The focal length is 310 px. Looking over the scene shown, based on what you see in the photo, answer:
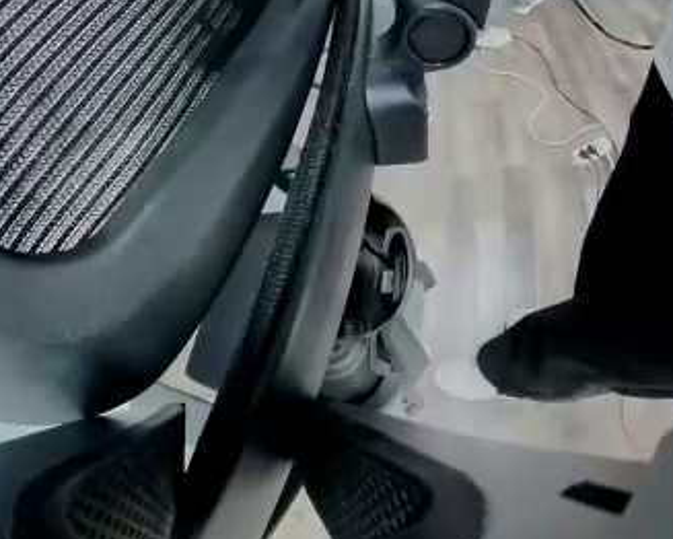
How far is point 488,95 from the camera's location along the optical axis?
1.19 metres

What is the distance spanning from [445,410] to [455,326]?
0.821 ft

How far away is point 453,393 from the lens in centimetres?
90.9

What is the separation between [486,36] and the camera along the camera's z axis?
1.26 m

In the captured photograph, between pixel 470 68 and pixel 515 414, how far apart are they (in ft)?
4.41

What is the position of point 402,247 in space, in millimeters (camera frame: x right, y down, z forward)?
(76, -24, 366)

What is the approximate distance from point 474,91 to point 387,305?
1.27 metres

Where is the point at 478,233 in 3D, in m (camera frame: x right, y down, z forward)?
(0.475, -0.114, 1.044)

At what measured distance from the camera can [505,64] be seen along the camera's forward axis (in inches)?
48.03

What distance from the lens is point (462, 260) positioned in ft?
3.38

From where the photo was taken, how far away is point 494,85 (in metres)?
1.20

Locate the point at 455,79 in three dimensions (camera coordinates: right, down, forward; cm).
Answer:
(56.1, -81.1, 125.4)

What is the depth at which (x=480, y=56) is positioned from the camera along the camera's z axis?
1.26 m

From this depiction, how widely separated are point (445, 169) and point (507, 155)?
241mm

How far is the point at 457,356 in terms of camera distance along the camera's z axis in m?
0.94

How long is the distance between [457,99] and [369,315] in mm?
1233

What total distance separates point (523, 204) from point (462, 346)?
52.1 cm

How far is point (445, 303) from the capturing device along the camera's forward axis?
1001mm
